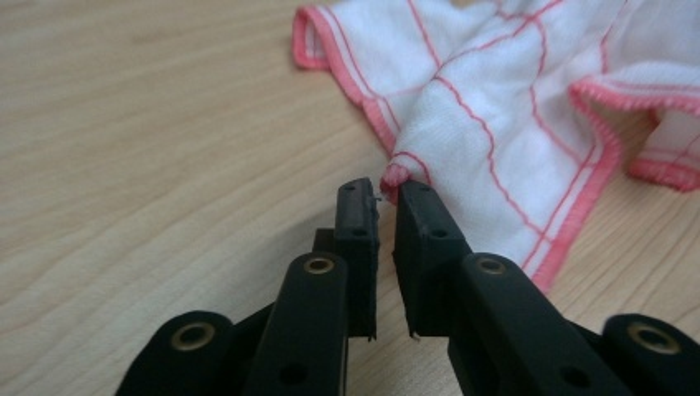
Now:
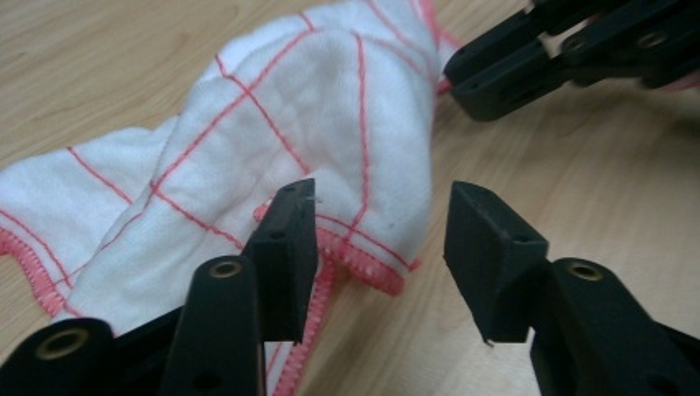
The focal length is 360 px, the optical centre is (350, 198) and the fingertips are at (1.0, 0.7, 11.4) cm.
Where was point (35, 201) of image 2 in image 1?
[367, 32]
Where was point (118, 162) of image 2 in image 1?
[442, 18]
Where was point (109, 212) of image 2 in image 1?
[418, 62]
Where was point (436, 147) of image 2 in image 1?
out of view
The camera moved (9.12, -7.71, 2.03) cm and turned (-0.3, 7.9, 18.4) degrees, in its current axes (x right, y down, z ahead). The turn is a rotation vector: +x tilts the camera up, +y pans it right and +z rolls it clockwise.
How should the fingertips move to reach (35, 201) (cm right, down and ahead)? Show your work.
Match in image 1: (367, 32)
Lens distortion: small
Without the rotation = (367, 32) rotated by (0.3, -7.9, -18.4) degrees = (264, 39)
Parallax in x = 264 - 35 = 229 px
Pixels from centre = 264 - 350 = -86 px
Depth = (focal length * move right - pixels from centre * move ahead) / parallax = (360 * 9.12 - (-86) * 2.03) / 229 = (3283.2 - (-174.58)) / 229 = 3457.78 / 229 = 15.1 cm
Right of the camera: about -13.4 cm
Down from the camera: about 0.1 cm
Offset = (right, down, depth) - fingertips = (-13.4, 0.1, 15.1) - (1.0, 0.7, 11.4) = (-14.4, -0.6, 3.7) cm
Is that point where the fingertips would close? no
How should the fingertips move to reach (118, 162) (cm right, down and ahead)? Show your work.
Match in image 1: (442, 18)
Lens distortion: small
Without the rotation = (442, 18) rotated by (0.3, -7.9, -18.4) degrees = (331, 6)
Parallax in x = 331 - 118 = 213 px
Pixels from centre = 331 - 350 = -19 px
Depth = (focal length * move right - pixels from centre * move ahead) / parallax = (360 * 9.12 - (-19) * 2.03) / 213 = (3283.2 - (-38.57)) / 213 = 3321.77 / 213 = 15.6 cm
Right of the camera: about -10.2 cm
Down from the camera: about -1.6 cm
Offset = (right, down, depth) - fingertips = (-10.2, -1.6, 15.6) - (1.0, 0.7, 11.4) = (-11.2, -2.3, 4.2) cm
Is that point where the fingertips would close? no
